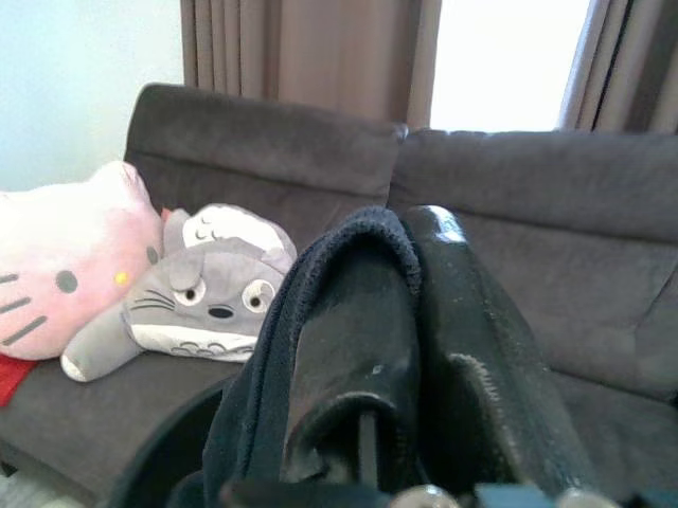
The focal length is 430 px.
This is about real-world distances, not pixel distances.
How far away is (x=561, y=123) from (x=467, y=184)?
1.222 feet

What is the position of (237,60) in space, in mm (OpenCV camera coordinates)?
(-331, -615, 1403)

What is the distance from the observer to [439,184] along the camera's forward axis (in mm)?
999

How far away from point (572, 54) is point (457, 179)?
0.485 m

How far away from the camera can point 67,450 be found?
773 mm

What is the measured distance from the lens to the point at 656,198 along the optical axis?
2.799 ft

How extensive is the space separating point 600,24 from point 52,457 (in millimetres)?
1476

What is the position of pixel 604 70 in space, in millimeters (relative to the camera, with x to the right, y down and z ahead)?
(637, -431, 1032)

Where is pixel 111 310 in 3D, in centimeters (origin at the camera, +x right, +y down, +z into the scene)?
(-43.4, 11.7, 82.0)

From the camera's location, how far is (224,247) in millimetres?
817

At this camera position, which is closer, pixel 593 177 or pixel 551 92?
pixel 593 177

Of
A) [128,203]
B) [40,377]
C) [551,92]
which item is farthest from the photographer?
[551,92]

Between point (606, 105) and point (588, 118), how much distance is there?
46 millimetres

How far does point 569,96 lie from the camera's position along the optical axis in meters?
1.094

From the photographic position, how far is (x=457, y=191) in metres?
0.980

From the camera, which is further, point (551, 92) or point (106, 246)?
point (551, 92)

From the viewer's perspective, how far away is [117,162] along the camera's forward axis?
101.6 centimetres

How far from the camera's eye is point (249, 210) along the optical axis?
43.98 inches

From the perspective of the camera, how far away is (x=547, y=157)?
0.925 meters

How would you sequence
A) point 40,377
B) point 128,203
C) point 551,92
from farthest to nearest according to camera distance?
point 551,92, point 128,203, point 40,377

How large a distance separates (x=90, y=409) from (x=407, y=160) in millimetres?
838

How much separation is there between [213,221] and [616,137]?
88.1cm
